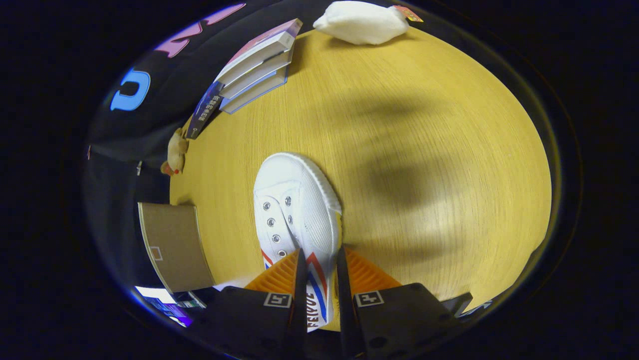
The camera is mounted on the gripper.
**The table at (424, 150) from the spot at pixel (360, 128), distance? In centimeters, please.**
7.1 cm

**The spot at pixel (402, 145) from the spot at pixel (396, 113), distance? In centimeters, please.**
4.2 cm

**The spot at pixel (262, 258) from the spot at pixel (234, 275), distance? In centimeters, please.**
12.8 cm

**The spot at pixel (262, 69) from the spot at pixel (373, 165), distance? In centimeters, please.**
25.1 cm

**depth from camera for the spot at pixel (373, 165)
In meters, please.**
0.152 m

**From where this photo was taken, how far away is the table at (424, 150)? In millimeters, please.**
128 mm

